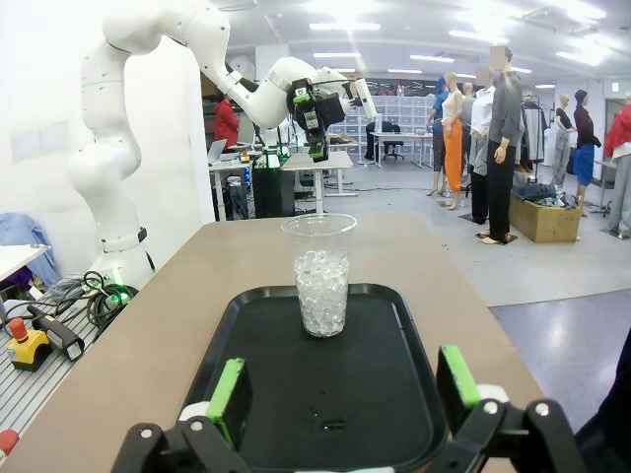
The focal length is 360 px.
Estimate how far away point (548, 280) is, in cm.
229.0
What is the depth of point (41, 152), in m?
1.802
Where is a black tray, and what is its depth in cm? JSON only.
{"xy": [347, 401], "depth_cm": 33.4}
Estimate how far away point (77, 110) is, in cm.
171.6
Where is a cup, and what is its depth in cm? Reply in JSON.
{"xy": [320, 236], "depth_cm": 39.1}
